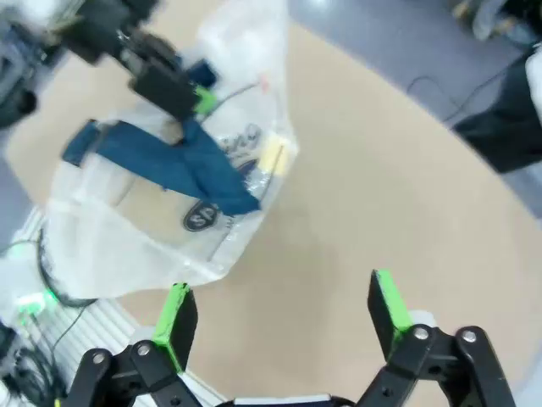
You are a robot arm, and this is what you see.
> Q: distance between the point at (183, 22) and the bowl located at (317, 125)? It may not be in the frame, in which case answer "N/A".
N/A
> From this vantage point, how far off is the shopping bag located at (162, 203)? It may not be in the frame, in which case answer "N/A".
0.484m
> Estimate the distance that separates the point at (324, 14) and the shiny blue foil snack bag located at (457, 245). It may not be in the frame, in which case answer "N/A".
N/A
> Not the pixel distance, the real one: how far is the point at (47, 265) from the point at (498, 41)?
2.478m
